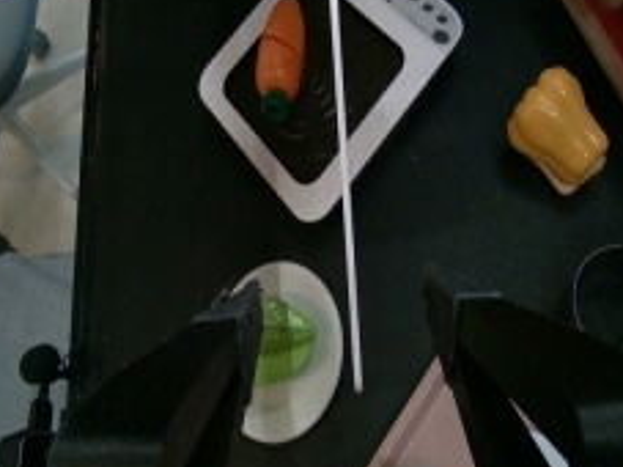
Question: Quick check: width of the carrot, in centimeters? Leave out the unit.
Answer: 3.1

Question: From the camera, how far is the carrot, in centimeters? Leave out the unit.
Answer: 29.8

